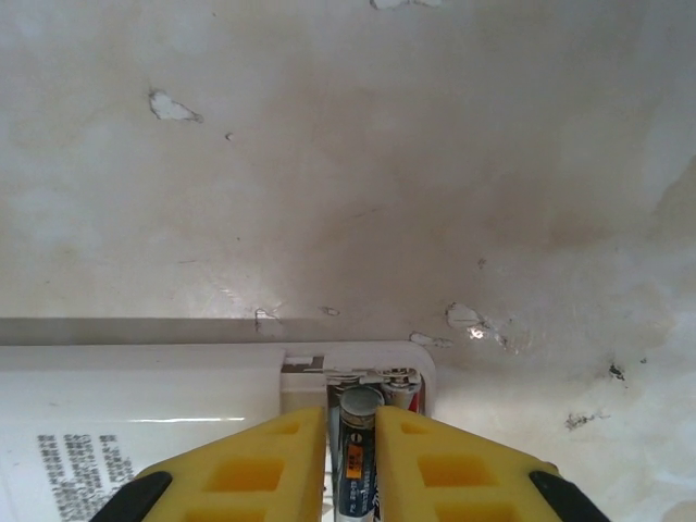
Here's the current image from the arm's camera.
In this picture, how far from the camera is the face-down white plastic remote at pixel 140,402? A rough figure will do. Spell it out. Ninety-seven millimetres
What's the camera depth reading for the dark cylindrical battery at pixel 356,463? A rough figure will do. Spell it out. Ninety-seven millimetres
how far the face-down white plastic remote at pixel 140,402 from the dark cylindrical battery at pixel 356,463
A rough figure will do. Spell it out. Fifty-one millimetres
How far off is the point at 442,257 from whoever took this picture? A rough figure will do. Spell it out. One hundred millimetres
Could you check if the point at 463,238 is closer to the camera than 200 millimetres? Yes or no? Yes
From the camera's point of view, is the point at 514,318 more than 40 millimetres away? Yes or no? Yes
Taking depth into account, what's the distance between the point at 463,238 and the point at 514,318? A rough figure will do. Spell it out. Twenty-four millimetres
